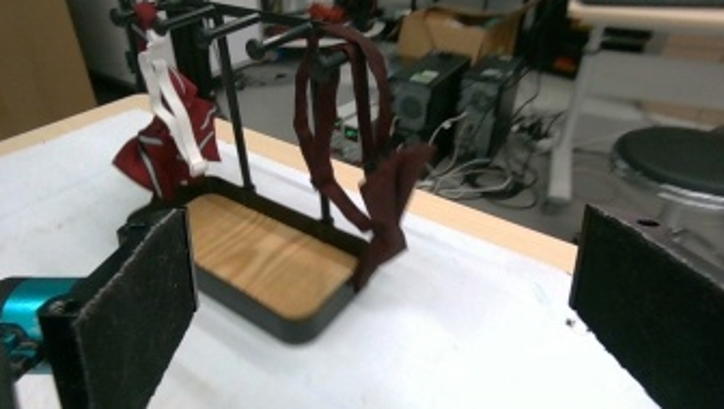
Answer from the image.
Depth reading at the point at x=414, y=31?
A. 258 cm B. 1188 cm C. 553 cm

A

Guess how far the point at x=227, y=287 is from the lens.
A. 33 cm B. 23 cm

A

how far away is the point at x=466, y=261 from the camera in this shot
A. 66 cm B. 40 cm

B

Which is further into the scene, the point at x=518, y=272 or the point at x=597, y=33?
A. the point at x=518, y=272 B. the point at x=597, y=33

B

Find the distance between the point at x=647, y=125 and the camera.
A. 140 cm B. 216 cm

B

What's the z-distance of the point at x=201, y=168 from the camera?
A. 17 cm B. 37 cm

B

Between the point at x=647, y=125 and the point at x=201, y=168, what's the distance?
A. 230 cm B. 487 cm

A

